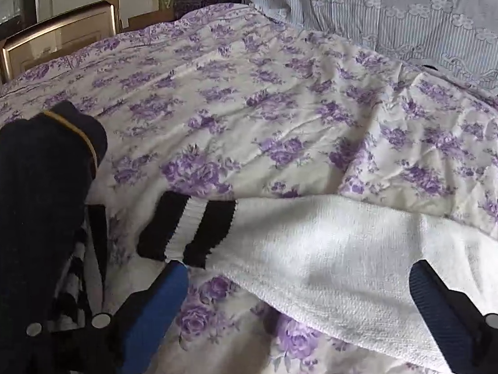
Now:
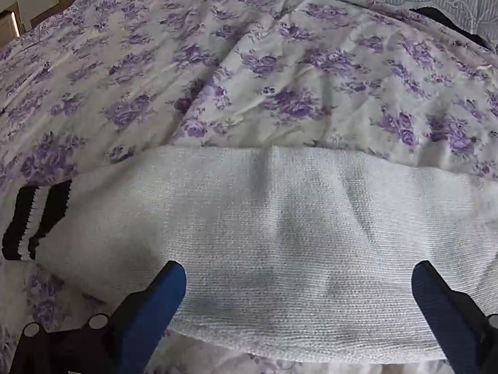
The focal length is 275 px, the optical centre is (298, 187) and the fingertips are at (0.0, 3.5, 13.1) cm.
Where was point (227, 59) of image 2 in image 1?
[372, 127]
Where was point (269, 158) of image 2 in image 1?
[420, 222]
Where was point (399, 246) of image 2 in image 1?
[495, 301]
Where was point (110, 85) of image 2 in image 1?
[257, 118]
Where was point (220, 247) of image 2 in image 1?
[388, 284]
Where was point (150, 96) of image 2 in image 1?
[302, 142]
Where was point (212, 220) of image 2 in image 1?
[381, 263]
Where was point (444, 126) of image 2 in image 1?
out of view
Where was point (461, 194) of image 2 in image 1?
out of view
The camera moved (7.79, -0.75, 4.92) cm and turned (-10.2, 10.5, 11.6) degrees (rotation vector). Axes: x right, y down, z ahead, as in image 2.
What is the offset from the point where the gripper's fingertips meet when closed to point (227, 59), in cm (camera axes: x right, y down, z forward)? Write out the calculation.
In image 1: (372, 127)
Lens distortion: too large to triangulate
Depth ≈ 24.3 cm
Right of the camera ≈ -6.9 cm
Down from the camera ≈ -12.5 cm
From the fingertips = (right, down, depth) - fingertips = (-6.9, -12.5, 24.3) - (0.0, 3.5, 13.1) = (-6.9, -16.0, 11.2) cm
Between the fingers? no
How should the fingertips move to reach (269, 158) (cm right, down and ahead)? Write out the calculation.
In image 1: (420, 222)
Lens distortion: too large to triangulate
Depth ≈ 17.1 cm
Right of the camera = (x - centre x) × depth / focal length = (269 - 298) × 17.1 / 275 = -1.8 cm
Down from the camera = (y - centre y) × depth / focal length = (158 - 187) × 17.1 / 275 = -1.8 cm
From the fingertips = (right, down, depth) - fingertips = (-1.8, -1.8, 17.1) - (0.0, 3.5, 13.1) = (-1.8, -5.3, 4.0) cm
Between the fingers? no
